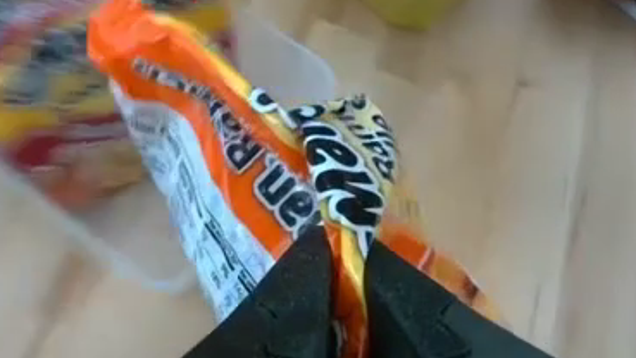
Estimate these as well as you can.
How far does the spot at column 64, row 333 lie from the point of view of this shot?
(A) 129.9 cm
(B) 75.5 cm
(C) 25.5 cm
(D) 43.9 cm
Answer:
(C) 25.5 cm
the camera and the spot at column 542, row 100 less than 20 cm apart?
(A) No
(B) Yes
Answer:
(A) No
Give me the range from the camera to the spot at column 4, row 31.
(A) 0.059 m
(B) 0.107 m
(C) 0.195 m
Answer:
(C) 0.195 m
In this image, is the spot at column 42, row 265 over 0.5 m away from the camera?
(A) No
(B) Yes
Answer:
(A) No
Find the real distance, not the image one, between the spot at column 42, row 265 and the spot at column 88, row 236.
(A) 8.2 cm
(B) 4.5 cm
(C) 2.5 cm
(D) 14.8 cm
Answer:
(C) 2.5 cm
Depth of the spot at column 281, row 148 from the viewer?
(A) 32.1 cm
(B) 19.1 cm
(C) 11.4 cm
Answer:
(C) 11.4 cm
